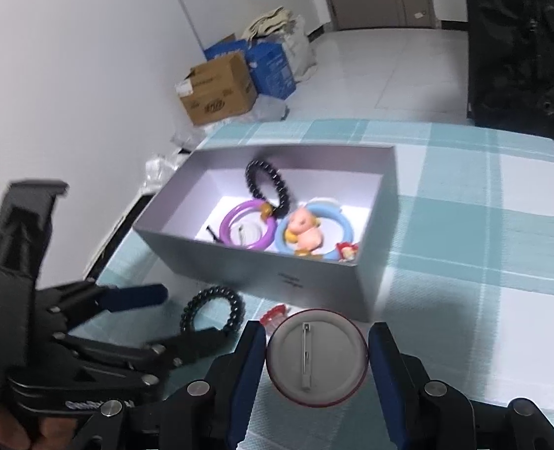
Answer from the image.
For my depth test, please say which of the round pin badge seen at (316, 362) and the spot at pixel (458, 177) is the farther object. The spot at pixel (458, 177)
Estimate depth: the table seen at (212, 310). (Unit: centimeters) 22.2 cm
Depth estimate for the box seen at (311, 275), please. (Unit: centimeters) 15.5 cm
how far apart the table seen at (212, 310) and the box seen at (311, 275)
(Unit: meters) 0.103 m
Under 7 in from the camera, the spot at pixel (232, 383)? Yes
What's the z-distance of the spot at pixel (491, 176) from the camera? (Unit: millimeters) 212 mm
